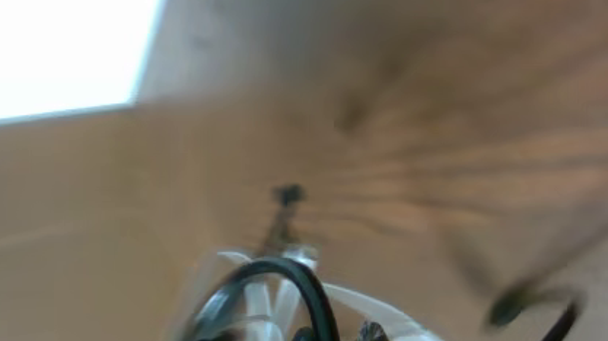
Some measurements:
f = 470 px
**Question:** Could you estimate how far the surface at (8, 47) is from the camera? Round it.
**Answer:** The surface at (8, 47) sits about 67 cm away.

**Question:** The surface at (130, 239) or the surface at (301, 50), which one's closer?
**Answer:** The surface at (301, 50).

**Question:** How far apart are the surface at (164, 239) and the surface at (175, 306) in real space, point to point? Round it.
**Answer:** The distance is about 14 cm.

**Question:** which of the surface at (175, 306) and the surface at (457, 264) does the camera see from farther away
**Answer:** The more distant is the surface at (175, 306).

**Question:** What's the distance from my viewpoint to the surface at (164, 239)? Round it.
**Answer:** 100 cm.

**Question:** Estimate depth: the surface at (589, 32). Round it.
**Answer:** The surface at (589, 32) sits about 17 cm away.

**Question:** Distance of the surface at (589, 32) relative to the surface at (8, 47)? Round it.
**Answer:** Somewhere around 72 cm.

